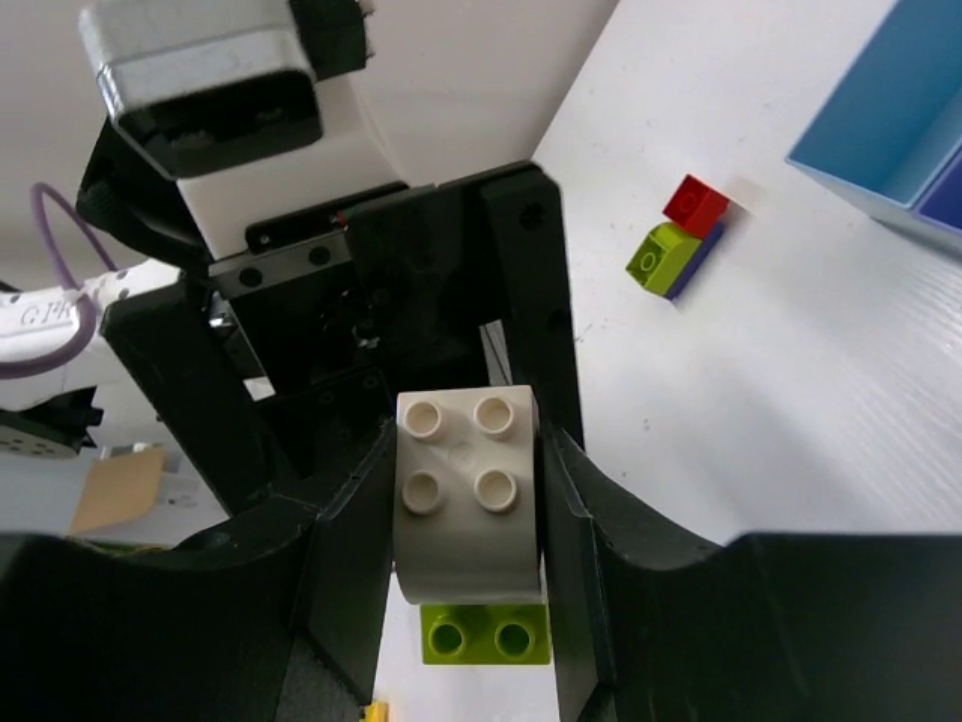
Query: So how far away from us is the light blue bin seen at <902, 106> in this picture in millimeters? A rough figure will do.
Result: Measured from the camera, the light blue bin seen at <902, 106> is 288 mm away.
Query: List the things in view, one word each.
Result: bricks, gripper, bins, table, cable, robot
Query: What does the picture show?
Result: A gripper holds a toy brick above a white table, with another robot gripper, more colored bricks and blue bins nearby.
Query: Can I get the width of the red brick seen at <696, 202> in millimeters? A rough figure will do.
Result: In reality, the red brick seen at <696, 202> is 37 mm wide.
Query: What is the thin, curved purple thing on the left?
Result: A cable
